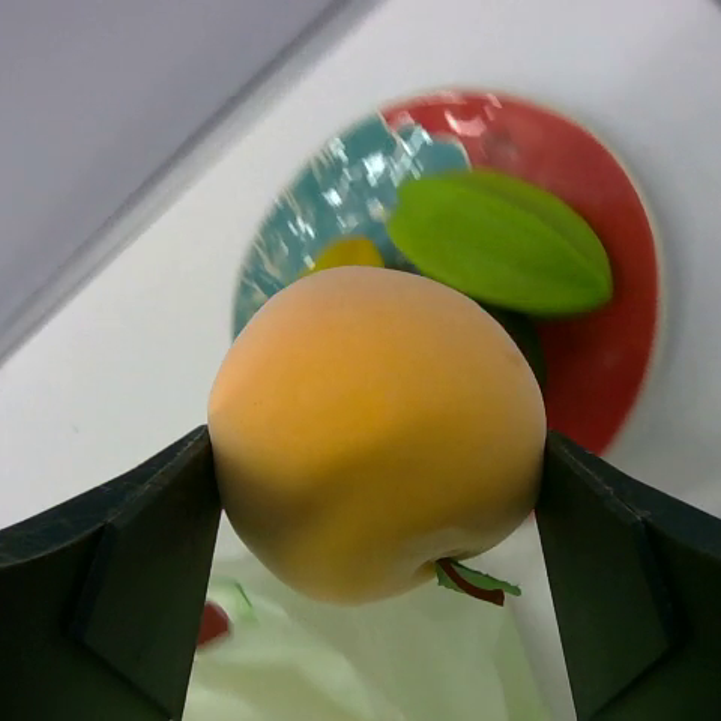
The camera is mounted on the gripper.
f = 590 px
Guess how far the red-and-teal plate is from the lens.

approximately 232 mm

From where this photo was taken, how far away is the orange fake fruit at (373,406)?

approximately 110 mm

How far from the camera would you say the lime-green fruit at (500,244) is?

approximately 225 mm

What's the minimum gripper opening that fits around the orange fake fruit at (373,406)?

approximately 72 mm

